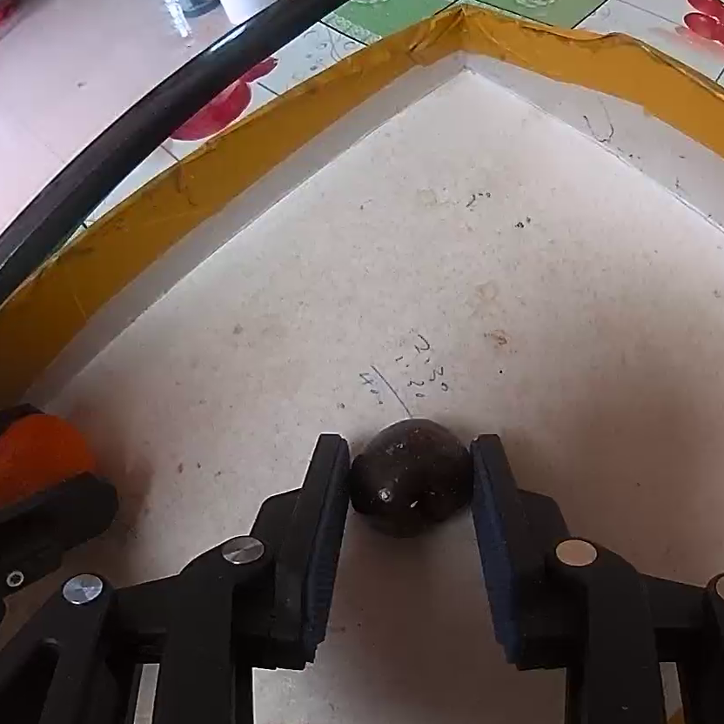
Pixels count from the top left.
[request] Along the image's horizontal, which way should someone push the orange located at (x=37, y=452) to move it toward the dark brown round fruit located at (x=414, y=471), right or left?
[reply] right
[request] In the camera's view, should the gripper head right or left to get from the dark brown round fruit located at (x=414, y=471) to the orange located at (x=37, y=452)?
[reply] left
